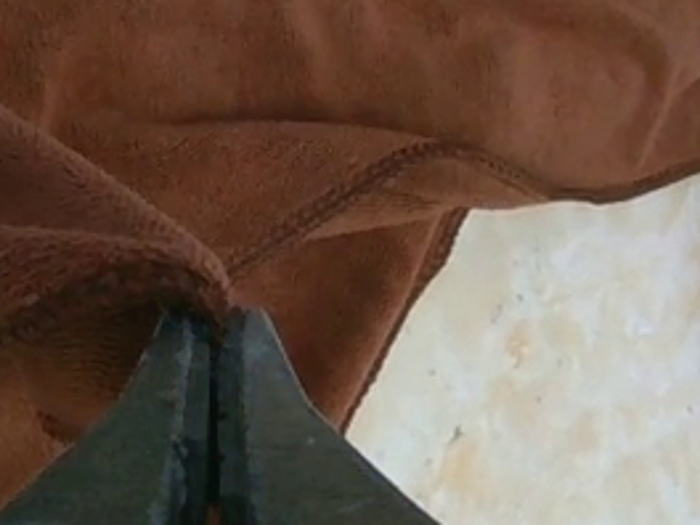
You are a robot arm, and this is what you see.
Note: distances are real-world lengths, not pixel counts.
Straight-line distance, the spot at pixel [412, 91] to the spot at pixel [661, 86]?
12.2 cm or so.

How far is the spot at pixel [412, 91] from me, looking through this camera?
The spot at pixel [412, 91] sits about 34.1 cm away.

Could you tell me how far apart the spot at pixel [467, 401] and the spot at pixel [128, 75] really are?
roughly 16.4 cm

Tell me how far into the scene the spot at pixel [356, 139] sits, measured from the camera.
About 31.4 cm.

